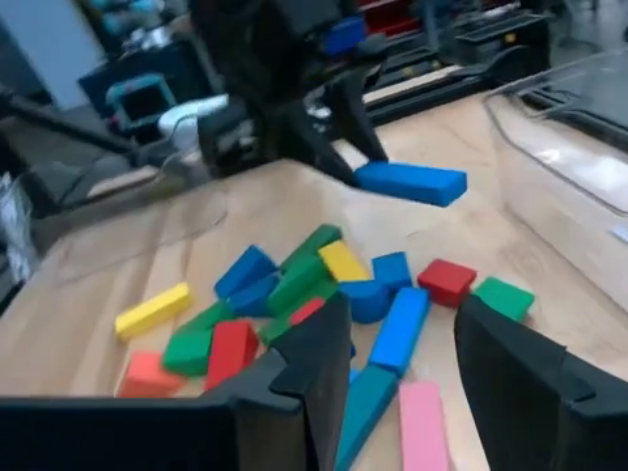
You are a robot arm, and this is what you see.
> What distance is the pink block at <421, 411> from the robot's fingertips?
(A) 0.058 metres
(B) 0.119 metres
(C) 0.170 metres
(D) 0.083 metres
C
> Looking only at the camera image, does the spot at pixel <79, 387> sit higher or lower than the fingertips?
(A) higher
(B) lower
B
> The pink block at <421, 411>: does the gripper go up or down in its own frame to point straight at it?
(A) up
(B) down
B
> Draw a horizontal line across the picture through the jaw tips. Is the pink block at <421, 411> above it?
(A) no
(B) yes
A
